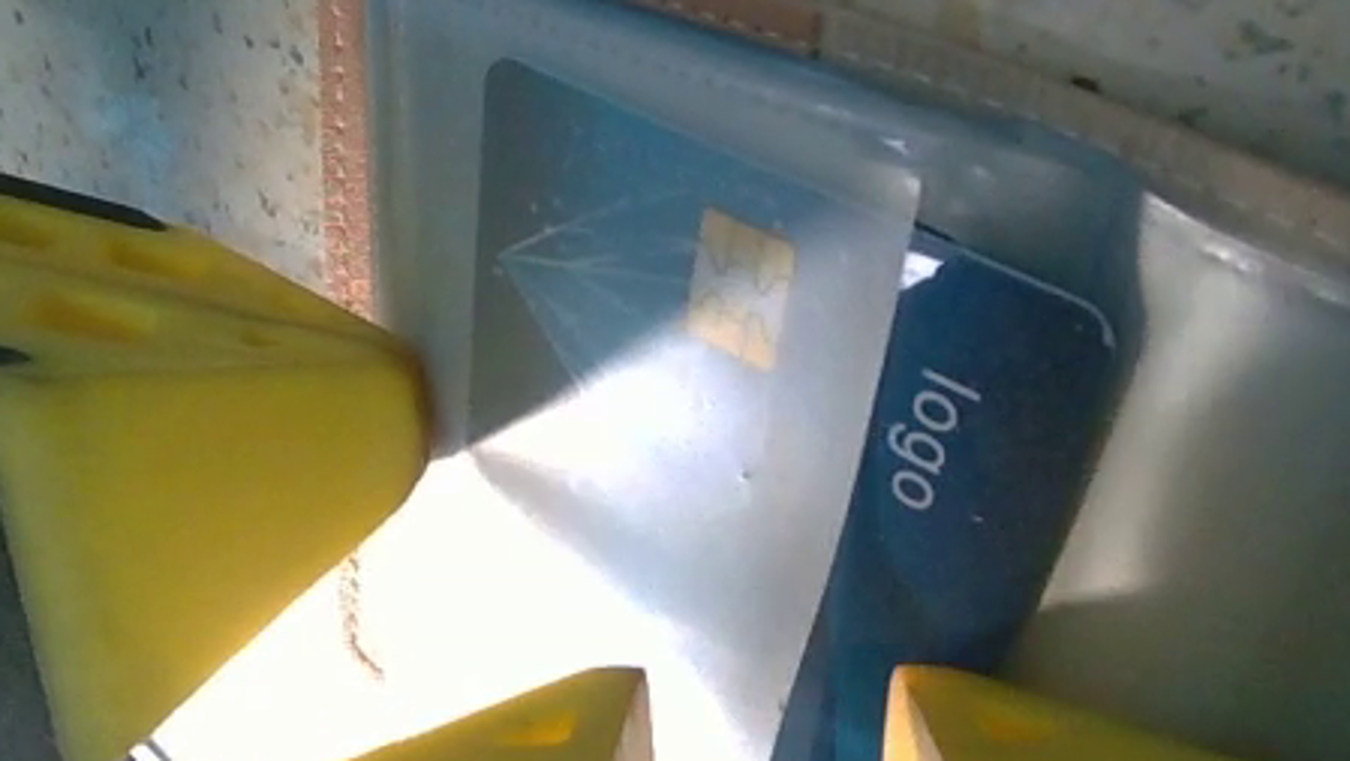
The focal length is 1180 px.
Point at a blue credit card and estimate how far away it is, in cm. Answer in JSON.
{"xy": [1002, 365], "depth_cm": 7.8}
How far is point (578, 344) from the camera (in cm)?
10.6
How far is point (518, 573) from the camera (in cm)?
12.6
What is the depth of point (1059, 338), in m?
0.075
